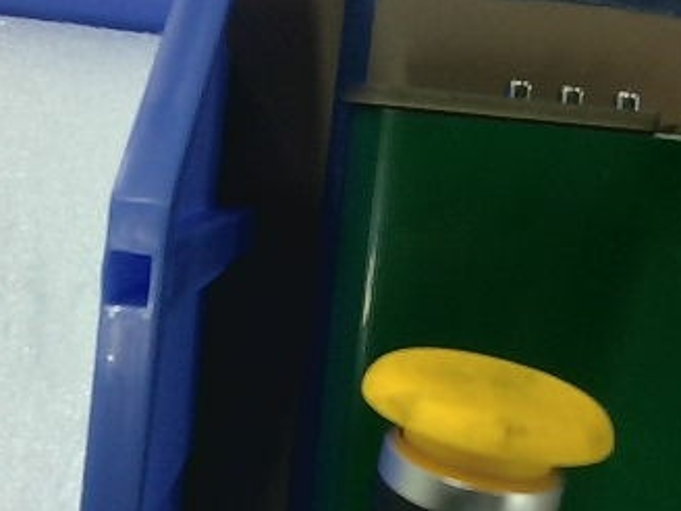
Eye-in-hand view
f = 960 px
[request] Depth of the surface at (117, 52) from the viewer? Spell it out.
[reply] twenty-nine centimetres
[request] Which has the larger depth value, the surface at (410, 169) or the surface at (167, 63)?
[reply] the surface at (410, 169)
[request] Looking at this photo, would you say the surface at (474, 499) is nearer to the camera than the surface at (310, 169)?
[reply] yes
